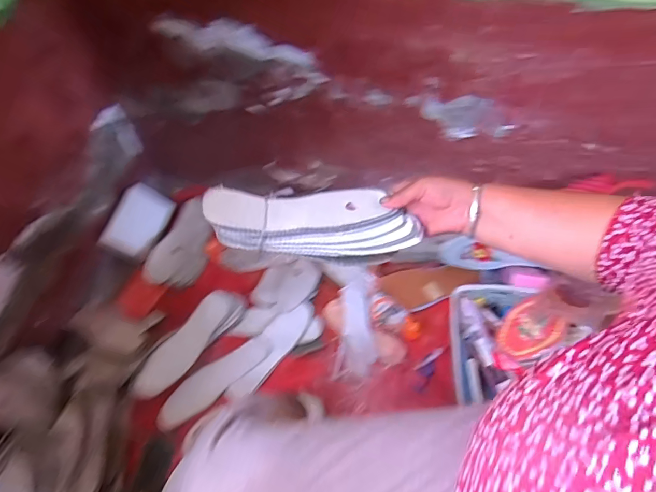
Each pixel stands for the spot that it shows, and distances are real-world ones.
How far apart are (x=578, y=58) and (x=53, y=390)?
1.069m

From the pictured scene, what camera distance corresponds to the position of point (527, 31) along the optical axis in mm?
625

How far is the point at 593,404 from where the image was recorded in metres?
0.219

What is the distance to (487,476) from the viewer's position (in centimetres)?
24.4

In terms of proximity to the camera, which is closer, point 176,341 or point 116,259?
point 176,341

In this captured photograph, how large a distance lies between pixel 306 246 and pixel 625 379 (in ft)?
1.131

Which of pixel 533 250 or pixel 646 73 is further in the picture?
pixel 646 73

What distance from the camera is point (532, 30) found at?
622mm

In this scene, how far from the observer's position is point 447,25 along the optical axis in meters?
0.639

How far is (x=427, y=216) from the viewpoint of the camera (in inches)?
20.73

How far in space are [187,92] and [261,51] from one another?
8.14 inches

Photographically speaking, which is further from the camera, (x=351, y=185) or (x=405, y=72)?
(x=351, y=185)

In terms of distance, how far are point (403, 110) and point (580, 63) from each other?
29.1 centimetres

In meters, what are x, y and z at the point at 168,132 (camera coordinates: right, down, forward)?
(-0.367, -0.262, 0.952)

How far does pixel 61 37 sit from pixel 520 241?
2.692 feet

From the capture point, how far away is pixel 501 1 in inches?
23.41

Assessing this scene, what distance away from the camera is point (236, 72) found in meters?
0.785

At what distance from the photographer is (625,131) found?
75.3 centimetres

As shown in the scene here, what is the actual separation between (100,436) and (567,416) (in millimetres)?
753

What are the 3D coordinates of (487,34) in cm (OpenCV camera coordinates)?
(24.7, -32.6, 63.7)

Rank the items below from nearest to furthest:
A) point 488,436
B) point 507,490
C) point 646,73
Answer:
point 507,490, point 488,436, point 646,73

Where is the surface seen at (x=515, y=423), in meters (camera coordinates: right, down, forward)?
(0.115, 0.108, 0.252)

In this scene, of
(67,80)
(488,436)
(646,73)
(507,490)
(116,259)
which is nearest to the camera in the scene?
(507,490)
